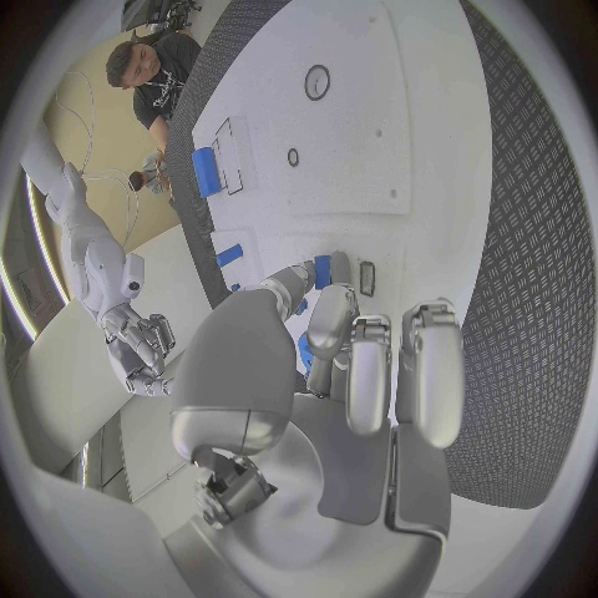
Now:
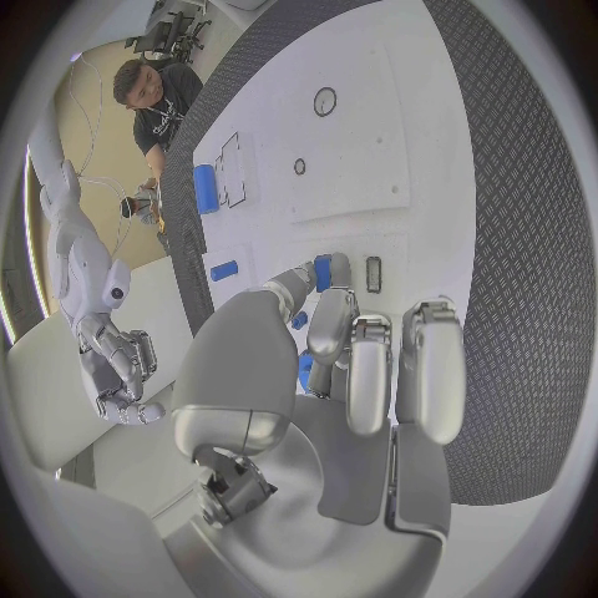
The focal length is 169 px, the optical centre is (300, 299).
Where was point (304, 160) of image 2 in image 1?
[297, 150]
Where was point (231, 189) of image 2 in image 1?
[229, 176]
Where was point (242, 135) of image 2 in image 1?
[234, 120]
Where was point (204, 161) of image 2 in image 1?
[202, 143]
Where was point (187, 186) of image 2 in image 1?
[190, 163]
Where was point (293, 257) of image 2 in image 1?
[292, 247]
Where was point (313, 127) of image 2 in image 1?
[305, 113]
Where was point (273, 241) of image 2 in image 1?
[273, 229]
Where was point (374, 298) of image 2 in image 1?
[371, 301]
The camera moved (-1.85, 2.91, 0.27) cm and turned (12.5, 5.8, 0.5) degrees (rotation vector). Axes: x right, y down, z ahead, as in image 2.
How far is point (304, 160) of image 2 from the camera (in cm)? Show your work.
Same point in image 1: (297, 150)
Lens distortion: too large to triangulate
Depth by eye ≈ 12.7 cm
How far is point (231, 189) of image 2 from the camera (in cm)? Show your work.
Same point in image 1: (229, 176)
Lens distortion: too large to triangulate
Depth by eye ≈ 17.6 cm
